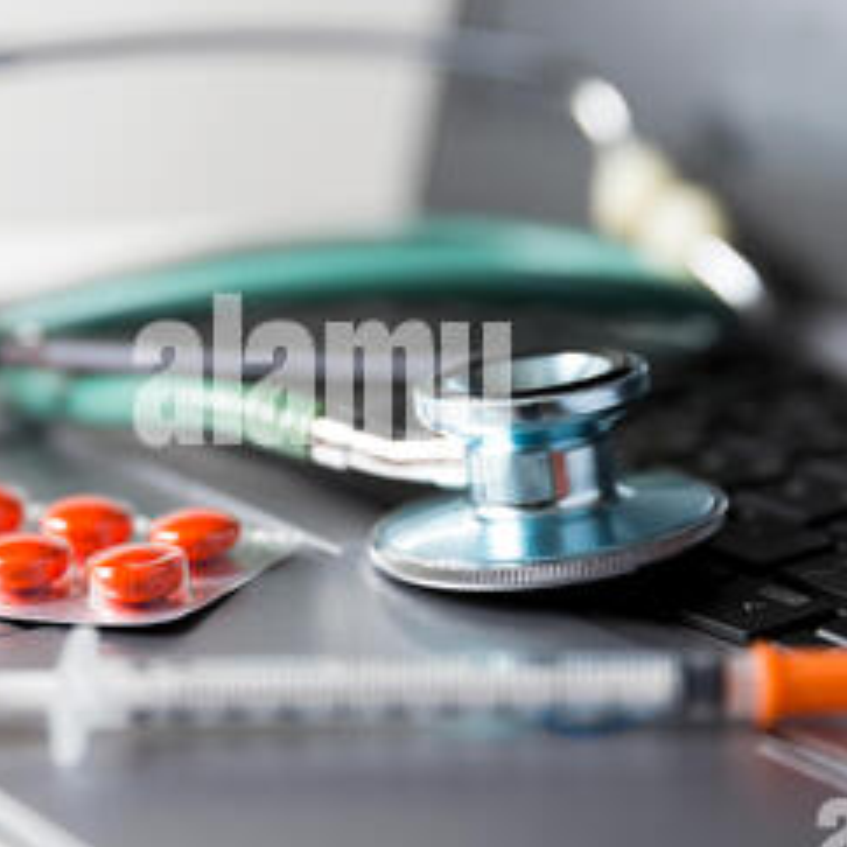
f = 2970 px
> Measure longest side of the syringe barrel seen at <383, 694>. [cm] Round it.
8
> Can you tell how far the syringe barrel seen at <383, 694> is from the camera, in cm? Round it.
34
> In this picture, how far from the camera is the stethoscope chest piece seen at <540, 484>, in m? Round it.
0.38
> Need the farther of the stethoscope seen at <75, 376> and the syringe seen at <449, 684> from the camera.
stethoscope
